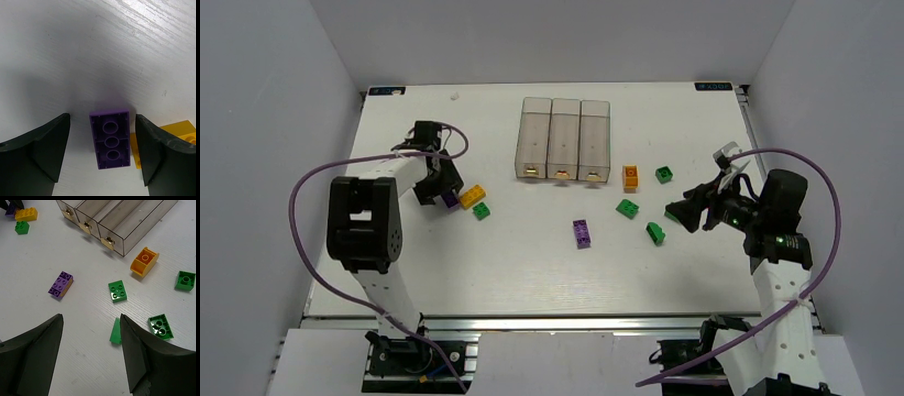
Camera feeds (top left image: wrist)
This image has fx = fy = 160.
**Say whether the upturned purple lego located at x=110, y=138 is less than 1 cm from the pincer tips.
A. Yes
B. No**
B. No

